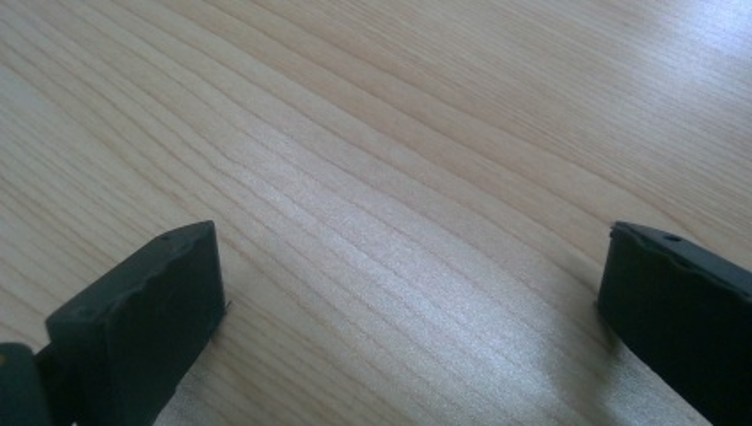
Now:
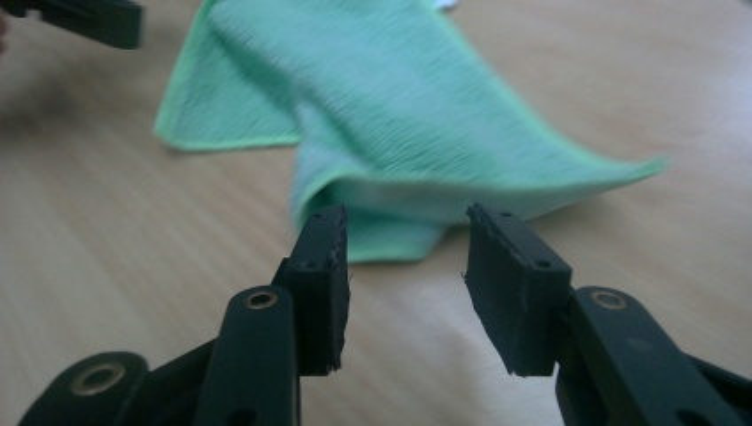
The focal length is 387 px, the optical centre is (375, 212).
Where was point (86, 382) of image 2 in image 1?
on the gripper
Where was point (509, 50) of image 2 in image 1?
out of view
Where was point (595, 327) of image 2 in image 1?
on the gripper
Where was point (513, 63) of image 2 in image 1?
out of view
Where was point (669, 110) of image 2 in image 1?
out of view
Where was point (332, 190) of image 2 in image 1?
out of view
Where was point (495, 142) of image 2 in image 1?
out of view
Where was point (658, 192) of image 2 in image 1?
out of view
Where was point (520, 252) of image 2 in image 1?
on the gripper
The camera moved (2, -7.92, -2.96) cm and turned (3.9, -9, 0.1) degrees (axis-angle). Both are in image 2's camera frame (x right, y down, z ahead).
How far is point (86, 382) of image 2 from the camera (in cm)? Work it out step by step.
Match in image 1: it moves with the camera, so can't triangulate
Depth ≈ 5.4 cm
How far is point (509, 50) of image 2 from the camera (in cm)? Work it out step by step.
Match in image 1: out of view, so can't triangulate
Depth ≈ 23.2 cm
